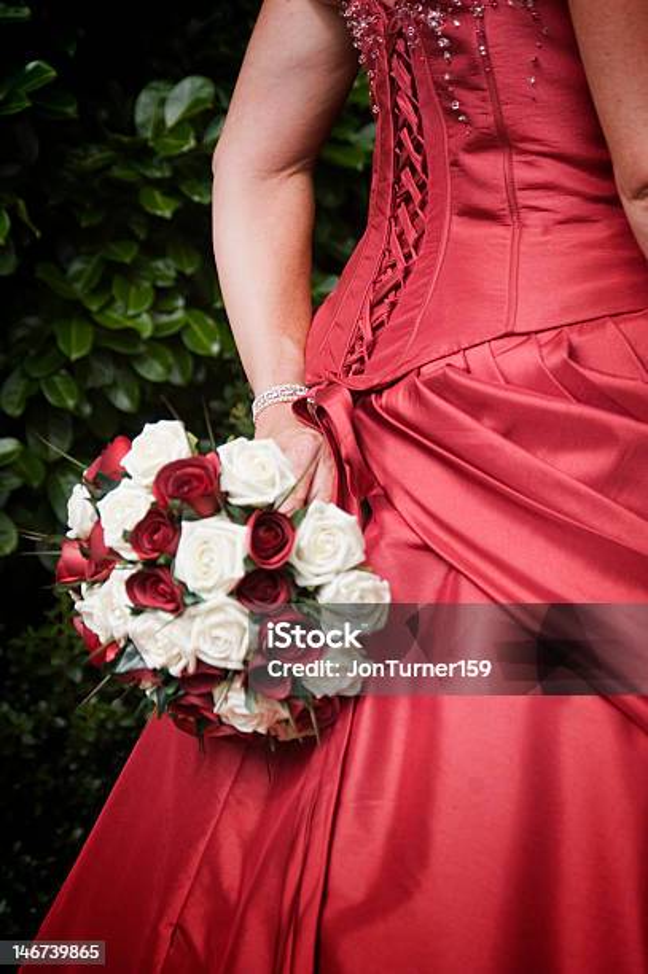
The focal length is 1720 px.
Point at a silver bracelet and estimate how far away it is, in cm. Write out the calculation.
Location: (277, 397)
Edge pixels: (252, 406), (306, 385)
Span in pixels = sqrt((306 - 252)^2 + (406 - 385)^2) = 58 px
Real span: about 5.9 cm
Distance = focal length * real span / span in pixels = 1720 * 5.9 / 58 = 175.0 cm
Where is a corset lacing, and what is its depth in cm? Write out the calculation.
Location: (400, 212)
Edge pixels: (362, 371), (406, 40)
Span in pixels = sqrt((406 - 362)^2 + (371 - 40)^2) = 334 px
Real span: about 32.9 cm
Distance = focal length * real span / span in pixels = 1720 * 32.9 / 334 = 169.4 cm
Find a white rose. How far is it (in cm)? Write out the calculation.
Location: (210, 554)
Edge pixels: (199, 594), (222, 516)
Span in pixels = sqrt((222 - 199)^2 + (594 - 516)^2) = 81 px
Real span: about 6.9 cm
Distance = focal length * real span / span in pixels = 1720 * 6.9 / 81 = 146.5 cm
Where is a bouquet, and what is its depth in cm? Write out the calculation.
Location: (215, 583)
Edge pixels: (91, 465), (339, 704)
Span in pixels = sqrt((339 - 91)^2 + (704 - 465)^2) = 344 px
Real span: about 29.8 cm
Distance = focal length * real span / span in pixels = 1720 * 29.8 / 344 = 149.0 cm
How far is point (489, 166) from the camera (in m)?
1.601
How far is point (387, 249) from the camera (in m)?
1.719
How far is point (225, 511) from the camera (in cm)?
149.9
